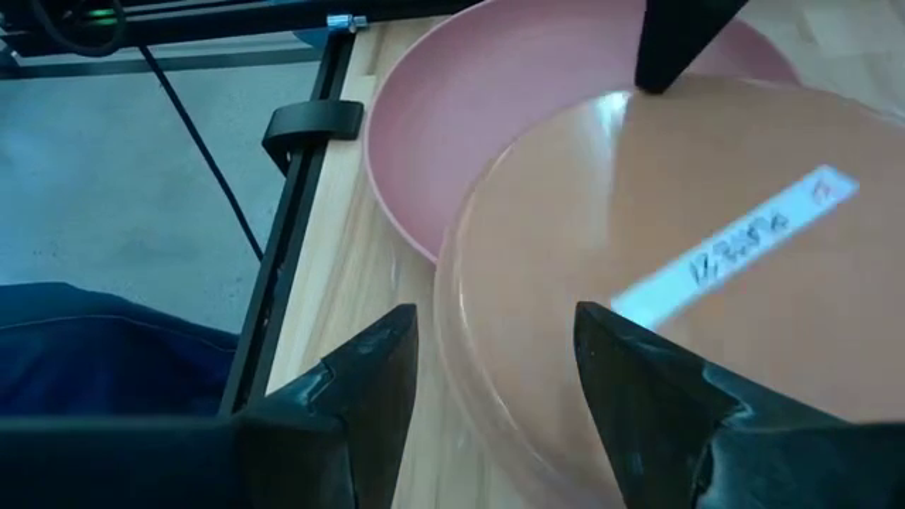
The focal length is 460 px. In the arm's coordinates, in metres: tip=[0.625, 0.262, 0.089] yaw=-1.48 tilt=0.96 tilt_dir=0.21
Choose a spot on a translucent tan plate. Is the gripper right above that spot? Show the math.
Translucent tan plate: at (679, 284)
Where the gripper would land: (502, 363)
Offset right in the image ≈ 0.054 m
Offset up in the image ≈ 0.023 m
Image right, in the arm's axes = (cos(yaw), sin(yaw)) = (cos(-1.48), sin(-1.48)) = (0.091, -0.996)
Image up, in the arm's axes = (-sin(yaw), cos(yaw)) = (0.996, 0.091)
Move = offset right × image right + offset up × image up = 0.054 × (0.091, -0.996) + 0.023 × (0.996, 0.091) = (0.028, -0.052) m
Goal = tip + move = (0.625, 0.262) + (0.028, -0.052) = (0.653, 0.210) m
Distance to move = √(0.028² + (-0.052)²) = 0.059 m
Lined up (within 0.02 m)? 0.059 ≥ 0.02, so no
